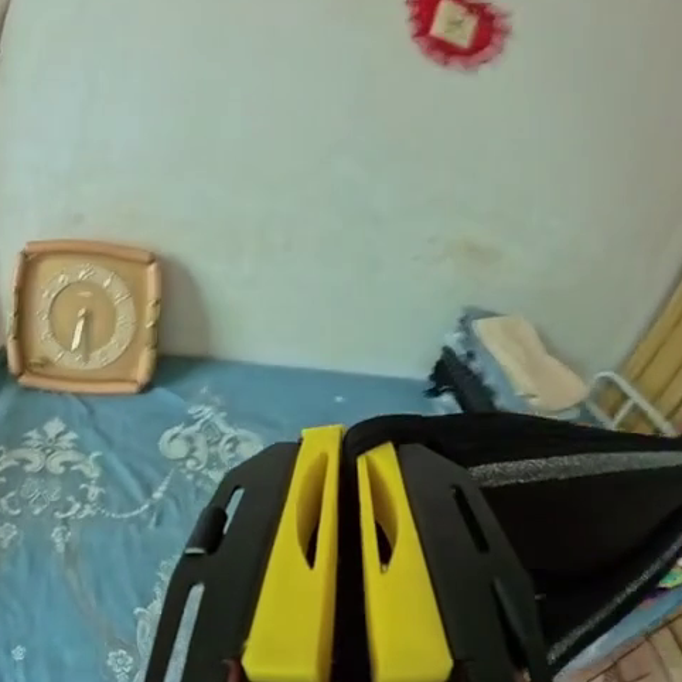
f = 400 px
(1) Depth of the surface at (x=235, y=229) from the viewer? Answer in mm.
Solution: around 1091 millimeters
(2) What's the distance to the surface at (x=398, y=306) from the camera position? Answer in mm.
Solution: around 1358 millimeters
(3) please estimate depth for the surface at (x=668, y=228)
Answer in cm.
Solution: around 145.9 centimeters
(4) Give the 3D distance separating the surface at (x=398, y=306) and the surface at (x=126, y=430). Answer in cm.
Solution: around 92.5 centimeters
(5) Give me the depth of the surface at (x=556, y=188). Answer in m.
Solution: around 1.253 meters
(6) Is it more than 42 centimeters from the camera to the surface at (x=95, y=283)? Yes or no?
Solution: yes
